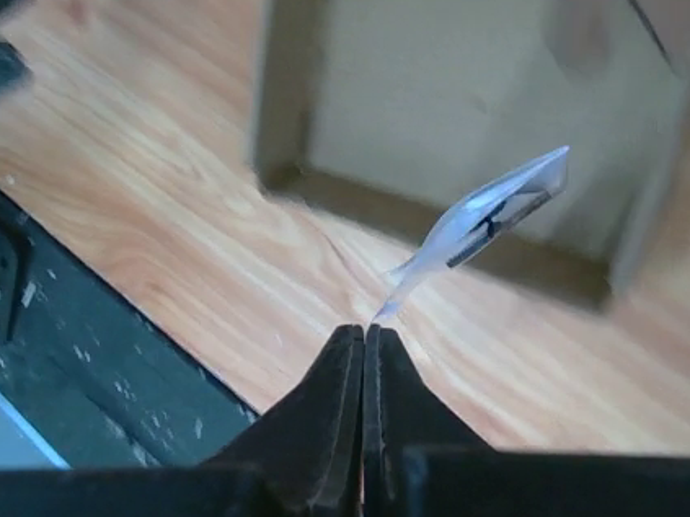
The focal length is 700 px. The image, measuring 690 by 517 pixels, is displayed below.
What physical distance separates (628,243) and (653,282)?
1.3 centimetres

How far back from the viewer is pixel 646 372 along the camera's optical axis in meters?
0.21

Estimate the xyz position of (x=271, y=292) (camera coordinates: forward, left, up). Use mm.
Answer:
(287, 30, -14)

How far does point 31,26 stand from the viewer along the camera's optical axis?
342 mm

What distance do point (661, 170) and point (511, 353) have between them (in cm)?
7.5

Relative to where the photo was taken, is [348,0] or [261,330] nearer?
[348,0]

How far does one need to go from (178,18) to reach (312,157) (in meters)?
0.09

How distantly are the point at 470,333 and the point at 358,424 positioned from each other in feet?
0.50

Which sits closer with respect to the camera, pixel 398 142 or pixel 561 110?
pixel 561 110

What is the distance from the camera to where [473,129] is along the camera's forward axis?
0.728 ft

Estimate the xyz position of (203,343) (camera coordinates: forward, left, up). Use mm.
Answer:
(318, 64, -38)

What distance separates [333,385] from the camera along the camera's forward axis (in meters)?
0.10

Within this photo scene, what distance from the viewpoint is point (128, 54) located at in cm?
30.7

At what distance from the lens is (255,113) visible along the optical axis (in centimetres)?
24.6

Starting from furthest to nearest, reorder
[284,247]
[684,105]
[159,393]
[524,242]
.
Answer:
[159,393] > [284,247] > [524,242] > [684,105]

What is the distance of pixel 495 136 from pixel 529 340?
66 millimetres

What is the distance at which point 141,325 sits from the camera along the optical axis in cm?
33.9

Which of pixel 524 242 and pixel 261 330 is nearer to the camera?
pixel 524 242

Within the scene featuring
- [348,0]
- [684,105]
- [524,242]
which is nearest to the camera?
[684,105]

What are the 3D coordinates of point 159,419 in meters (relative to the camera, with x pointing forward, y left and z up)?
(0.345, 0.091, -0.079)

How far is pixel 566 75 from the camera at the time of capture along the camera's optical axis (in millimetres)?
201

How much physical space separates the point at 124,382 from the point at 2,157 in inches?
5.55

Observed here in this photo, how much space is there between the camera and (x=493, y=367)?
23.6 cm
